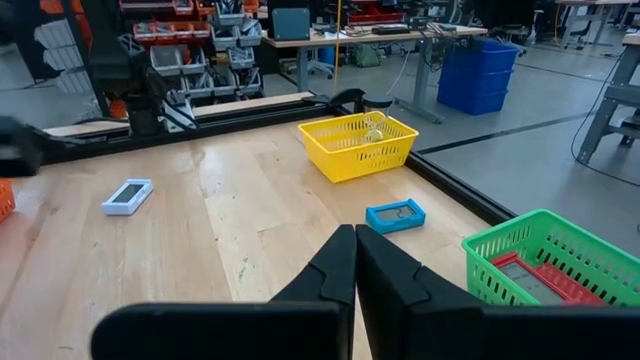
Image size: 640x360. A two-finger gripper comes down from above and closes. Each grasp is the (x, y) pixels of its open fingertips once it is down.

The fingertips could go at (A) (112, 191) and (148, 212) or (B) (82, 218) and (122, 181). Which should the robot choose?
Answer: A

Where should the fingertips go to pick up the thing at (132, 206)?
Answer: [[102, 199], [162, 199]]

